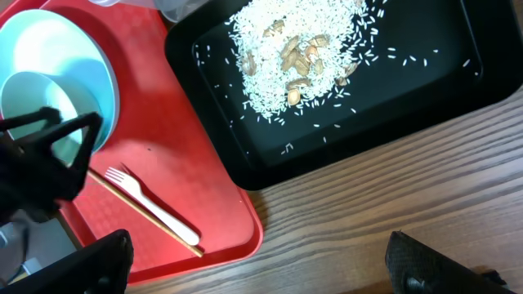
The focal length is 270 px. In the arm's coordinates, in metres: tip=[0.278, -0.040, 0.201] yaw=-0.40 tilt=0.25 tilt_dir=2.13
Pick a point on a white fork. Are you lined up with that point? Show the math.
White fork: at (117, 175)
Where the gripper would land: (299, 125)
Gap right in the picture ≈ -0.249 m
Gap up in the picture ≈ -0.084 m
Picture right, in the arm's axes = (cos(yaw), sin(yaw)) = (cos(-0.40), sin(-0.40)) = (0.921, -0.389)
Picture up, in the arm's axes = (-sin(yaw), cos(yaw)) = (0.389, 0.921)
Move = gap right × picture right + gap up × picture up = -0.249 × (0.921, -0.389) + (-0.084) × (0.389, 0.921) = (-0.262, 0.019) m
Target = tip + move = (0.278, -0.040) + (-0.262, 0.019) = (0.016, -0.021) m
Distance to move = √((-0.262)² + 0.019²) = 0.263 m
Lined up (within 0.02 m)? 0.263 ≥ 0.02, so no
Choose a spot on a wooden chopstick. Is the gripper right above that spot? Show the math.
Wooden chopstick: at (122, 198)
Where the gripper would land: (299, 125)
Gap right in the picture ≈ -0.244 m
Gap up in the picture ≈ -0.117 m
Picture right, in the arm's axes = (cos(yaw), sin(yaw)) = (cos(-0.40), sin(-0.40)) = (0.921, -0.389)
Picture up, in the arm's axes = (-sin(yaw), cos(yaw)) = (0.389, 0.921)
Move = gap right × picture right + gap up × picture up = -0.244 × (0.921, -0.389) + (-0.117) × (0.389, 0.921) = (-0.270, -0.013) m
Target = tip + move = (0.278, -0.040) + (-0.270, -0.013) = (0.008, -0.053) m
Distance to move = √((-0.270)² + (-0.013)²) = 0.270 m
Lined up (within 0.02 m)? 0.270 ≥ 0.02, so no
